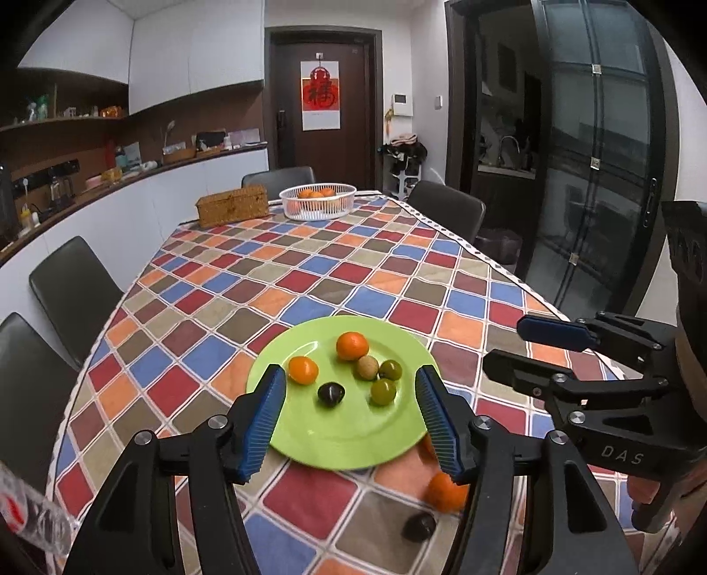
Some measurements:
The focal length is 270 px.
### I need to know: is pixel (374, 78) nearer the camera than pixel (135, 189) is?
nope

### So which is further, pixel (507, 202) or pixel (257, 147)?
pixel (507, 202)

### What's the distance between pixel (397, 85) and pixel (374, 78)?
approx. 21 centimeters

### Compare the depth of pixel (392, 335) and pixel (397, 85). Which is farther?
pixel (397, 85)

